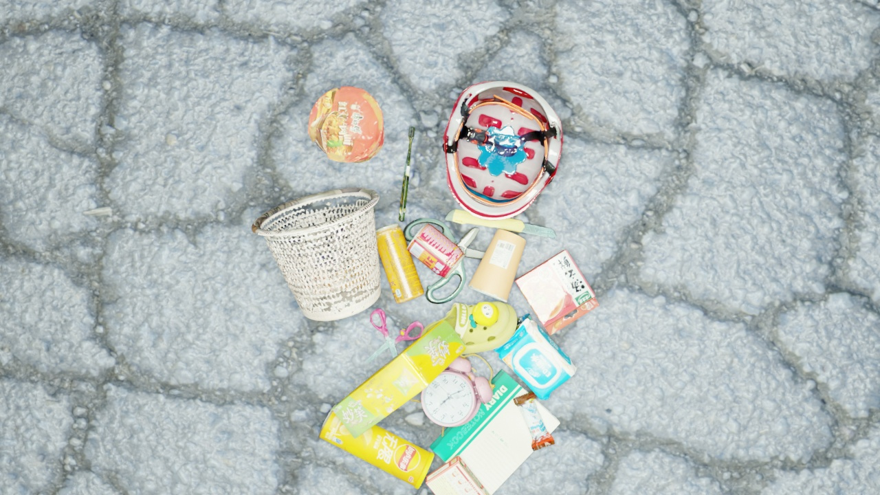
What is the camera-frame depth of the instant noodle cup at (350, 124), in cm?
118.5
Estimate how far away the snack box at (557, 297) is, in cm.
118.2
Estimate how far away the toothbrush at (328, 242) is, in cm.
123.2
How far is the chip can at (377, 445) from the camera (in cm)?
119.2
